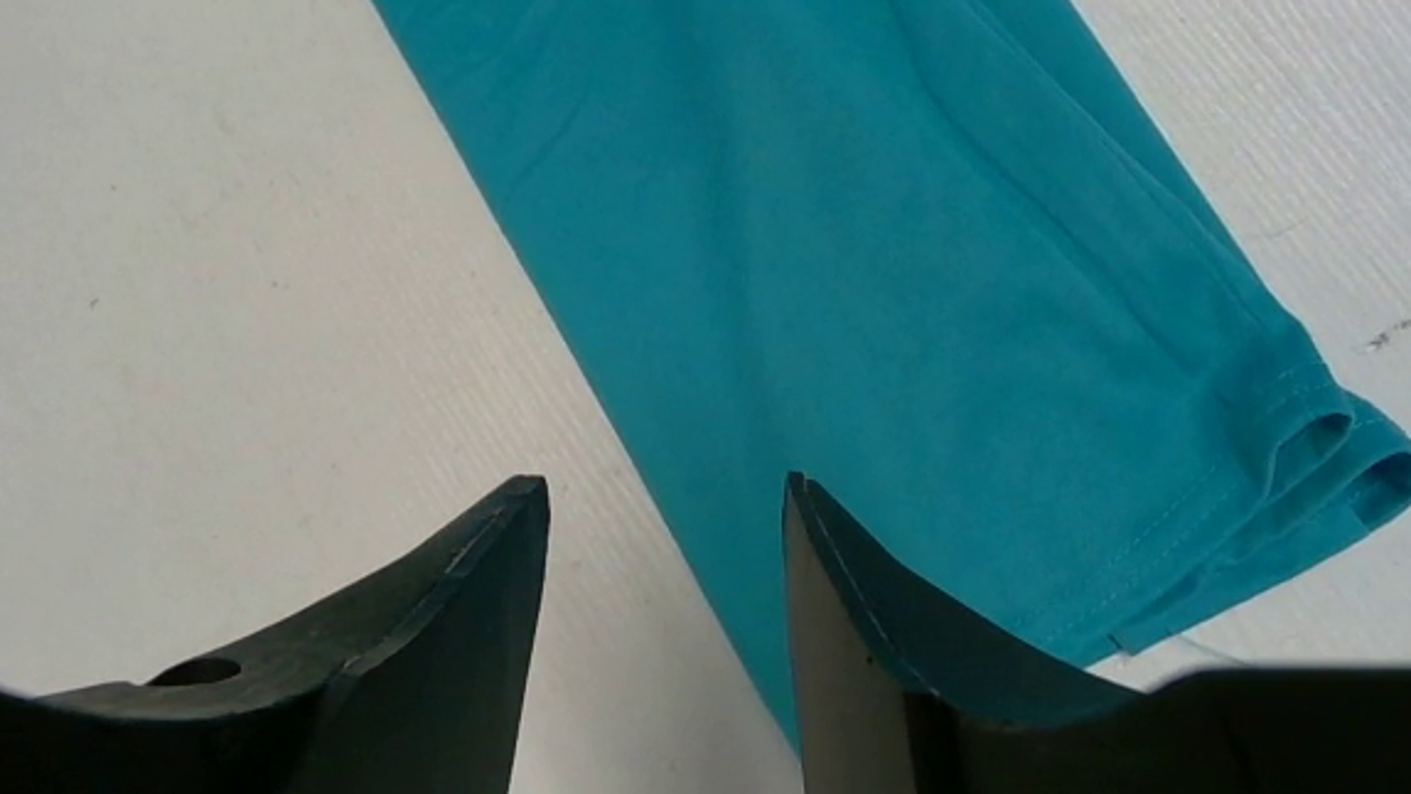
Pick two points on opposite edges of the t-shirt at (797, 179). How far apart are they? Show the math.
Actual span ≈ 17.6 cm
Edges: (555, 318), (1080, 18)
Span in pixels = √((1080 − 555)² + (318 − 18)²) = 605 px
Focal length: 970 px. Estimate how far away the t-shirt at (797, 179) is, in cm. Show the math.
Distance from the camera = focal length × actual span / span in pixels = 970 × 17.6 / 605 = 28.2 cm
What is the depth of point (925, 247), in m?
0.274
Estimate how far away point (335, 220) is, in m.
0.320
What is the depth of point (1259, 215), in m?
0.265
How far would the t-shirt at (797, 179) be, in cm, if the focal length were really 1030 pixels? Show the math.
Distance from the camera = focal length × actual span / span in pixels = 1030 × 17.6 / 605 = 30.0 cm
